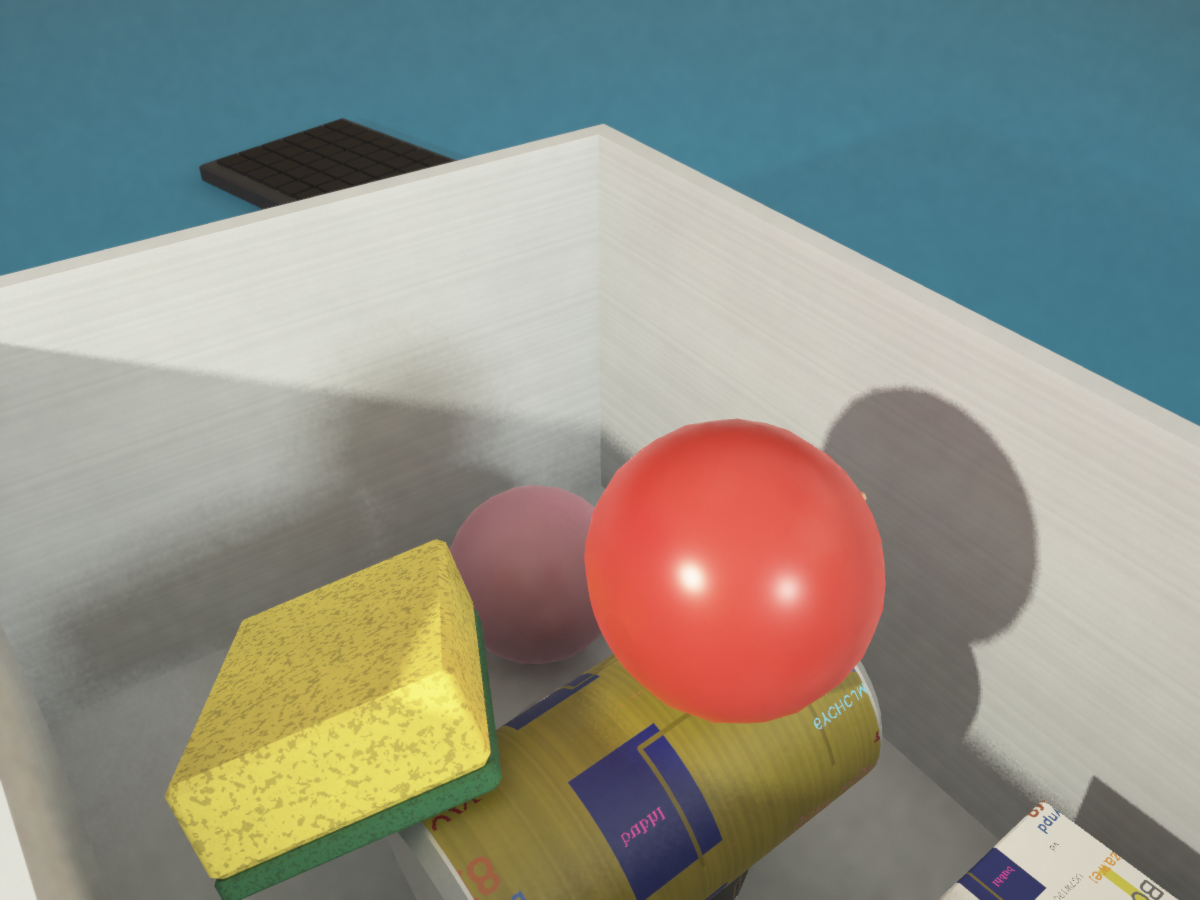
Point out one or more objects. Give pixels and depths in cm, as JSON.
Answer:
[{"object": "ball", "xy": [529, 573], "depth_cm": 38.1}, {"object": "can", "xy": [639, 795], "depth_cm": 26.0}]

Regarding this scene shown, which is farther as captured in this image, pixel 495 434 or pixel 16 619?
pixel 495 434

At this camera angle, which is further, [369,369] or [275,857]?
[369,369]

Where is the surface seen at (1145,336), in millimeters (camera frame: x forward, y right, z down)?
(622, 308, -64)

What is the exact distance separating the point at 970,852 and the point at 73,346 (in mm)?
325

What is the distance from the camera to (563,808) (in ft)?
0.84

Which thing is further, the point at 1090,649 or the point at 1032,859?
the point at 1090,649

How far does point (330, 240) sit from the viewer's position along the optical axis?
370 mm

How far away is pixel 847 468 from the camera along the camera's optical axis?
0.36m

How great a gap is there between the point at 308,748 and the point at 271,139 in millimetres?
729

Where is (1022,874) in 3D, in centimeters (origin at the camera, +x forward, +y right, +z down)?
(27.1, 10.4, 10.4)

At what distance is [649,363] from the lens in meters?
0.44

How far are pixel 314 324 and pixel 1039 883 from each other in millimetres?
279

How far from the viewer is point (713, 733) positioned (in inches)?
10.66

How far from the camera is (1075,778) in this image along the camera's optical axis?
32.1 centimetres

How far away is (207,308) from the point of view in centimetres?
35.6

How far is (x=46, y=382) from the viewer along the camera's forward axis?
338mm

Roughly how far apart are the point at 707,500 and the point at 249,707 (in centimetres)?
12.8
